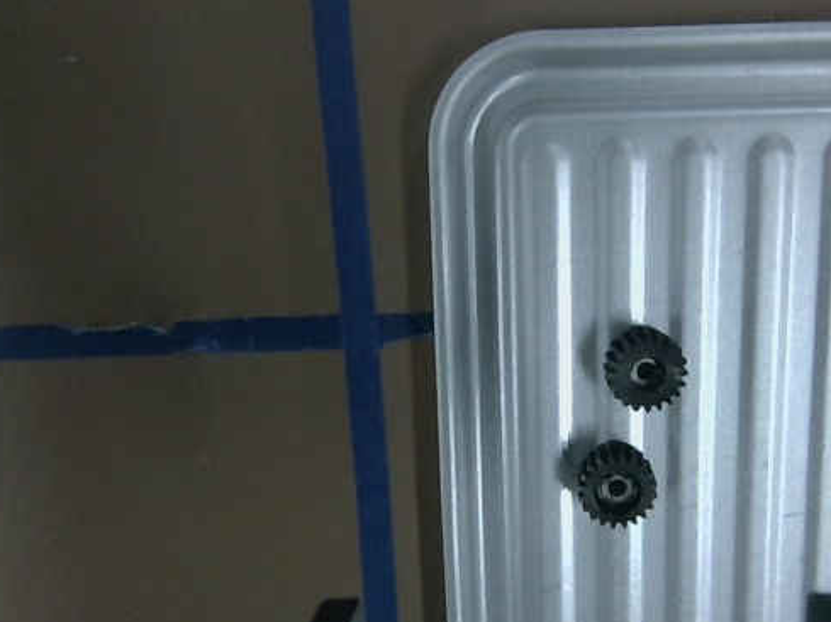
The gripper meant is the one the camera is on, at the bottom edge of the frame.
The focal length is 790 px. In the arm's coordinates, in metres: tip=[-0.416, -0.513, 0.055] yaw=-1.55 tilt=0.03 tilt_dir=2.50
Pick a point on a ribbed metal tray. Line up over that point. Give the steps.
Ribbed metal tray: at (485, 268)
Going straight down, the gripper lands at: (567, 502)
Error right in the picture ≈ -0.022 m
Error up in the picture ≈ 0.069 m
Picture right, in the arm's axes = (cos(yaw), sin(yaw)) = (cos(-1.55), sin(-1.55)) = (0.021, -1.000)
Picture up, in the arm's axes = (-sin(yaw), cos(yaw)) = (1.000, 0.021)
Move = error right · picture right + error up · picture up = -0.022 · (0.021, -1.000) + 0.069 · (1.000, 0.021) = (0.069, 0.023) m
New position = tip + move = (-0.416, -0.513) + (0.069, 0.023) = (-0.347, -0.490) m
Length of the move = √(0.069² + 0.023²) = 0.073 m
Lined up already (within 0.02 m)? 0.073 ≥ 0.02, so no
